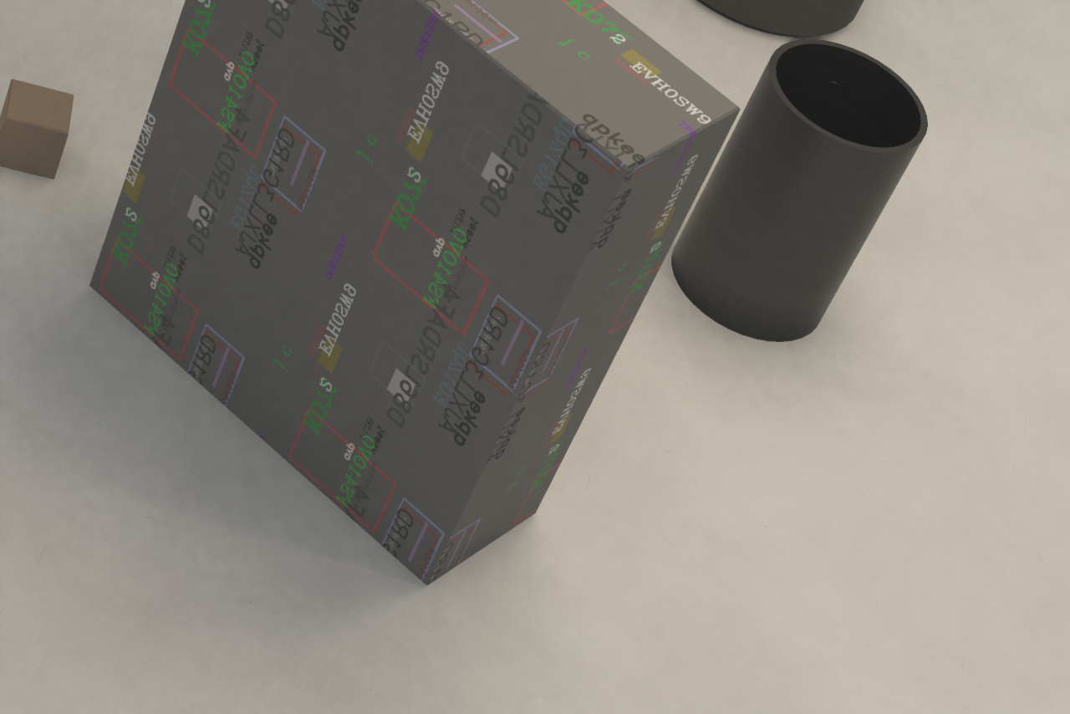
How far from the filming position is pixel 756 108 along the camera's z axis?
1.132 m

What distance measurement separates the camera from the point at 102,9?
46.55 inches

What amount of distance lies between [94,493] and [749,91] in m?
0.441

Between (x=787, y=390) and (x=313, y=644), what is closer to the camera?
(x=313, y=644)

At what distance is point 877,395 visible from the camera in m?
1.176

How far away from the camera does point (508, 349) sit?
0.941 meters

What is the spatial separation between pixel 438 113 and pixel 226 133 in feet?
0.319

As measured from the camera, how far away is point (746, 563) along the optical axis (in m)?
1.075

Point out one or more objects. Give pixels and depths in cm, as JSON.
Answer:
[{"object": "box", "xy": [408, 238], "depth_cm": 95.1}, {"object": "block", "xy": [34, 128], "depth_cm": 107.7}]

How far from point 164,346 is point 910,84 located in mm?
461

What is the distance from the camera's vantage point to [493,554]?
103.1cm

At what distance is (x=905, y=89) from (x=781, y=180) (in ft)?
0.229

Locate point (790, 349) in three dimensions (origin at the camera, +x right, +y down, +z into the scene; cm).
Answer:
(10.5, -0.3, 117.9)

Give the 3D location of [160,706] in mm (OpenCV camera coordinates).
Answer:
(-121, 113, 927)

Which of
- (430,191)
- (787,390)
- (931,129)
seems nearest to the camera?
(430,191)

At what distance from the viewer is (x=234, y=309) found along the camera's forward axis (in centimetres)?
101.5

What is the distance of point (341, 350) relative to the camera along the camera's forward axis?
3.246 ft

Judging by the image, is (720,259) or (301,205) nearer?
(301,205)
